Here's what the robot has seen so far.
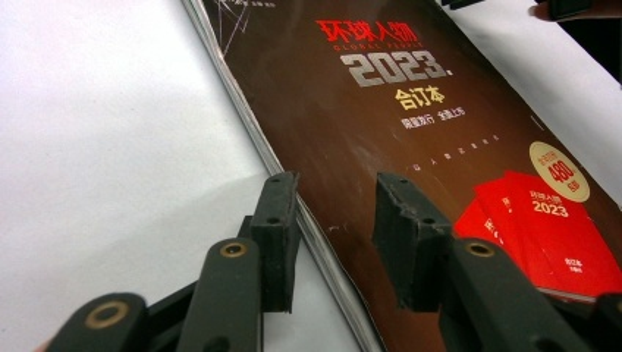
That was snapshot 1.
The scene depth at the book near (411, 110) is 0.169m.
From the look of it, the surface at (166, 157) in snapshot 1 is 0.122m from the camera.
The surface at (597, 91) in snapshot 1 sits 0.307m from the camera.
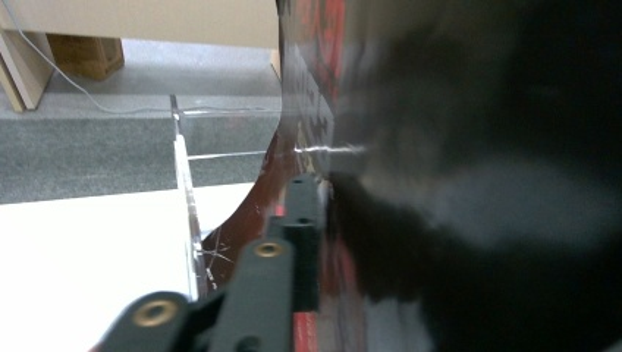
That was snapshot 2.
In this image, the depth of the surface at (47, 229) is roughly 0.270m.
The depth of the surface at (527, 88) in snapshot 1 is 0.249m.
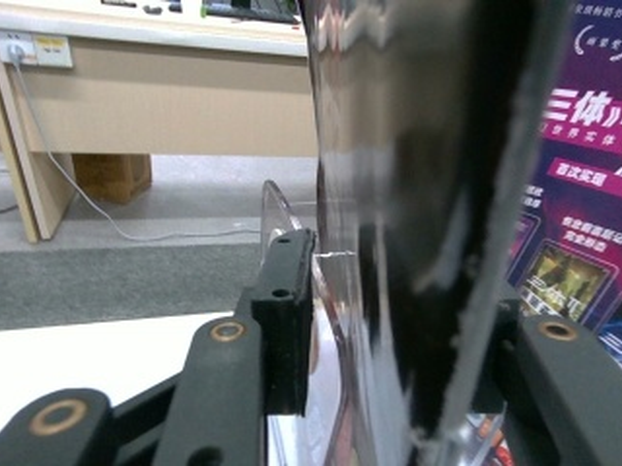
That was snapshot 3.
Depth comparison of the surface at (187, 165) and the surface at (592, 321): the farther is the surface at (187, 165).
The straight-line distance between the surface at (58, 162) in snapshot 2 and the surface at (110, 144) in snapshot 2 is 0.180m.
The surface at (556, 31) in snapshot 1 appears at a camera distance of 0.371m.
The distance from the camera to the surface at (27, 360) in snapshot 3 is 0.300m.
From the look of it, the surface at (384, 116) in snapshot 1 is 0.158m from the camera.
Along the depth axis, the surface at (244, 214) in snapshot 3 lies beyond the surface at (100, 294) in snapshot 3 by 0.522m.
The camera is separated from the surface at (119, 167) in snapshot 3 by 1.716m.
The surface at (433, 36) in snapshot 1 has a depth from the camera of 0.243m.
